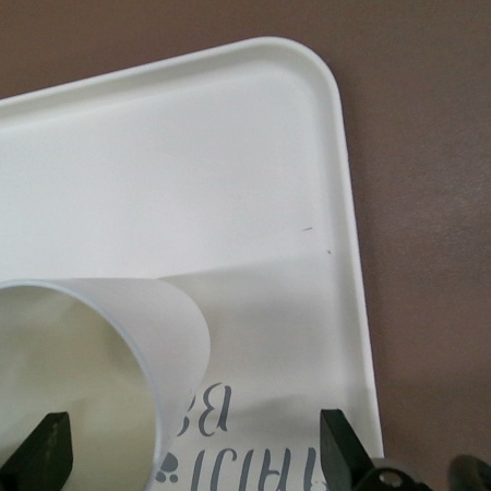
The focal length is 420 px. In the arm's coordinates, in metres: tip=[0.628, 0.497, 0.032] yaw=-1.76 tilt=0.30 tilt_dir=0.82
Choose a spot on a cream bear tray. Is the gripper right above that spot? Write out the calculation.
Cream bear tray: at (200, 153)
Going straight down, the gripper lands at: (195, 417)
Error right in the picture ≈ -0.004 m
Error up in the picture ≈ 0.110 m
Picture right, in the arm's axes = (cos(yaw), sin(yaw)) = (cos(-1.76), sin(-1.76)) = (-0.188, -0.982)
Picture up, in the arm's axes = (-sin(yaw), cos(yaw)) = (0.982, -0.188)
Move = error right * picture right + error up * picture up = -0.004 * (-0.188, -0.982) + 0.110 * (0.982, -0.188) = (0.109, -0.017) m
Target = tip + move = (0.628, 0.497) + (0.109, -0.017) = (0.737, 0.480) m
Distance to move = sqrt(0.109^2 + (-0.017)^2) = 0.110 m
Lined up (within 0.02 m)? 0.110 >= 0.02, so no
